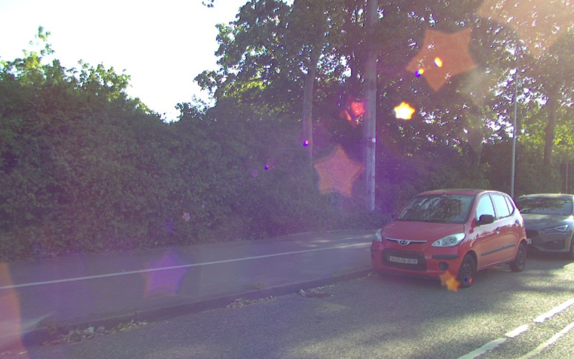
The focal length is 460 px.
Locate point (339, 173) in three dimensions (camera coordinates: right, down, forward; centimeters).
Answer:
(160, -18, 1486)

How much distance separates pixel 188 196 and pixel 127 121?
206cm

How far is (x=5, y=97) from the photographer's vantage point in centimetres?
802

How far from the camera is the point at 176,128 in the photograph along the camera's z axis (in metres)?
11.3

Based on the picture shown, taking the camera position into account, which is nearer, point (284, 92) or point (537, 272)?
point (537, 272)

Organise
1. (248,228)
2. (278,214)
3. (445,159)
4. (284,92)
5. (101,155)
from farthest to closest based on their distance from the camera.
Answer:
(445,159)
(284,92)
(278,214)
(248,228)
(101,155)

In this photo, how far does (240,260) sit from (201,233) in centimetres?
209

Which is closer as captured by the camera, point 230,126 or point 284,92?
point 230,126

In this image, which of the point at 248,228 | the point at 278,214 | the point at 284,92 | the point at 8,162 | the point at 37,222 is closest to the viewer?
the point at 8,162

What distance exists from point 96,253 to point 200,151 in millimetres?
3524

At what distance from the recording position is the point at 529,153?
30.2 m

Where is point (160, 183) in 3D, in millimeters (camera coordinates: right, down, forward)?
(-2615, 74, 9248)

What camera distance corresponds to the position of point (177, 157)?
10.2 m

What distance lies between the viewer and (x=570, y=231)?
11.1 m

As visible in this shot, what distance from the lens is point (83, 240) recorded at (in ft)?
27.0

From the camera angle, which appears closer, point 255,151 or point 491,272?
point 491,272

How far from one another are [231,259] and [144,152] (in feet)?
9.90

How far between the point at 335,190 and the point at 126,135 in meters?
6.58

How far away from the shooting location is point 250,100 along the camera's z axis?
17.7m

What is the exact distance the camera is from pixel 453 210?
9.77 m

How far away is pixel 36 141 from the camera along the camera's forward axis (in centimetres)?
776

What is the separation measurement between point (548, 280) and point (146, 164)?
7.98 metres

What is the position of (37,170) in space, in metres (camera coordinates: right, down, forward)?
(-4.38, -0.15, 7.61)
